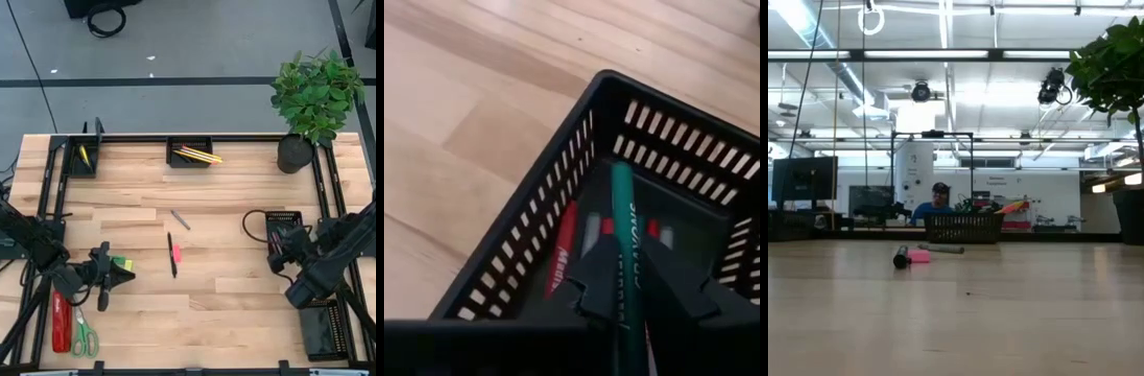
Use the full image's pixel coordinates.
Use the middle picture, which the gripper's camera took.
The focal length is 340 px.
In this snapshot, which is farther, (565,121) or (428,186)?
(428,186)

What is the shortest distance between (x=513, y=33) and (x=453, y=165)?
0.381 ft

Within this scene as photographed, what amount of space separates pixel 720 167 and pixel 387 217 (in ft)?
0.577

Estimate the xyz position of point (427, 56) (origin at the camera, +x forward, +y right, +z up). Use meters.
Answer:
(0.236, -0.097, 0.088)

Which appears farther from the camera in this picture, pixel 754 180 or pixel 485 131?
pixel 485 131

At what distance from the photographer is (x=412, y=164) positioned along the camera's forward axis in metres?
0.198

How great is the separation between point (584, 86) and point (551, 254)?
0.403 ft

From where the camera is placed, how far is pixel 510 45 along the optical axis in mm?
247

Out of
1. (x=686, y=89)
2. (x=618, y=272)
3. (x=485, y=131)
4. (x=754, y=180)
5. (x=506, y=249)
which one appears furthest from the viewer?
(x=686, y=89)

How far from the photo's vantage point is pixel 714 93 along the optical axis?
0.792ft

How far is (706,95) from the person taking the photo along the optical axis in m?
0.240

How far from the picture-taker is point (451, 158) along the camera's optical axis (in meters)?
0.202

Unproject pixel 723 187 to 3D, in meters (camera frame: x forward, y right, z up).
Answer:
(0.189, 0.088, 0.000)

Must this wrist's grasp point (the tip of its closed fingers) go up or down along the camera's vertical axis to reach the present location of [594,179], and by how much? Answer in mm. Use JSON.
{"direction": "up", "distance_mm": 25}

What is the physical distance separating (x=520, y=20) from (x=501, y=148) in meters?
0.116

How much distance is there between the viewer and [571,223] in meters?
0.175

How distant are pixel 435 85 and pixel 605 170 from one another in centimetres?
12.3

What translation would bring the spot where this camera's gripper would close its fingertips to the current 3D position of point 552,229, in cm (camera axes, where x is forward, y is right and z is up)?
(6.5, -2.9, -0.1)

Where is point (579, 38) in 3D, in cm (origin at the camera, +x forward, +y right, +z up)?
(25.7, 0.6, 11.3)

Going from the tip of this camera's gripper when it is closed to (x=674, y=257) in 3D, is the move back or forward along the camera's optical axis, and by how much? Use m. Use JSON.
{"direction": "back", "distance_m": 0.022}

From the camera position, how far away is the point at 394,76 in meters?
0.226

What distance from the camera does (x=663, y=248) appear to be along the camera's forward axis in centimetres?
9.3

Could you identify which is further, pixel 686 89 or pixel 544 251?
pixel 686 89

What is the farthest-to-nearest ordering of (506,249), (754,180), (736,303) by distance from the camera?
(754,180)
(506,249)
(736,303)

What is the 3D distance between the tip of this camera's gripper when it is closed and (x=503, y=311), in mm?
73

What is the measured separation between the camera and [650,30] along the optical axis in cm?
26.7

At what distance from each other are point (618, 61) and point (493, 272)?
183 mm
